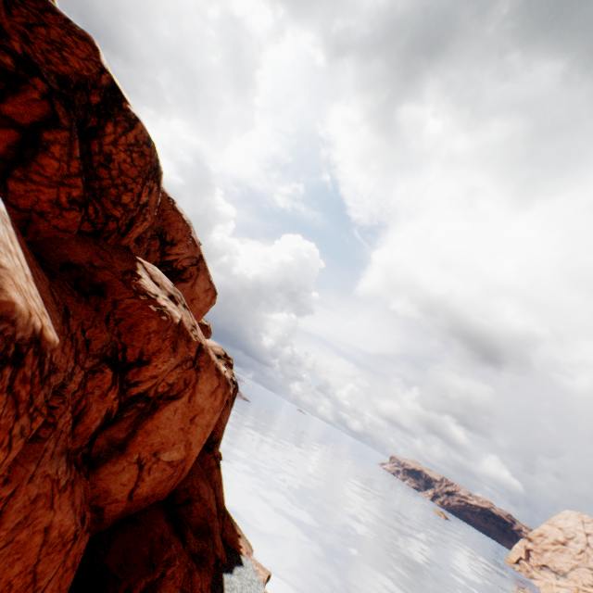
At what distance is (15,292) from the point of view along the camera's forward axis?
4.52m

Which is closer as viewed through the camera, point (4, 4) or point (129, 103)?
point (4, 4)

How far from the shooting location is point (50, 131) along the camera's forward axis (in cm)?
1002

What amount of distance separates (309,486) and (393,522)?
2761cm

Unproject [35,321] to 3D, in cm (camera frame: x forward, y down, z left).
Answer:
(523, 45, 460)

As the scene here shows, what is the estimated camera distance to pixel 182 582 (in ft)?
53.2

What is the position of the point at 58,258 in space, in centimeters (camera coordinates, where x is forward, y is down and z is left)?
(1180, -153, 946)

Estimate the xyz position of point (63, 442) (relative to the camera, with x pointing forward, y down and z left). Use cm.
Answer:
(949, 467, 746)

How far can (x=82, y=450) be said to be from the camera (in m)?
12.0

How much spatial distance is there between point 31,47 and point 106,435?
16.0 m

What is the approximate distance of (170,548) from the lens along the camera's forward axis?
16391 mm

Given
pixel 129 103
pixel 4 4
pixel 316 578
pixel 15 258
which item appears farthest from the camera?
pixel 316 578

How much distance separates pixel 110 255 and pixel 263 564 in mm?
31935

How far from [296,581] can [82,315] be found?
109ft

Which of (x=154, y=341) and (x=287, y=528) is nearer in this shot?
(x=154, y=341)

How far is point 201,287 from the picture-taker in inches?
1351

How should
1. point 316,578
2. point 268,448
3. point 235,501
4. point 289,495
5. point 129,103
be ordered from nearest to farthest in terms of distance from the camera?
point 129,103 < point 316,578 < point 235,501 < point 289,495 < point 268,448

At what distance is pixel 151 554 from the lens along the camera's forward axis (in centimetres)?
1580

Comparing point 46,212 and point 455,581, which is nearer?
point 46,212

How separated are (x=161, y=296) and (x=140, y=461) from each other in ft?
31.5

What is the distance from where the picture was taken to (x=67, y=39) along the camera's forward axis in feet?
35.7

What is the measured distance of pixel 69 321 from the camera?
935cm

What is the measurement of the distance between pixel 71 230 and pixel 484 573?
107537 millimetres
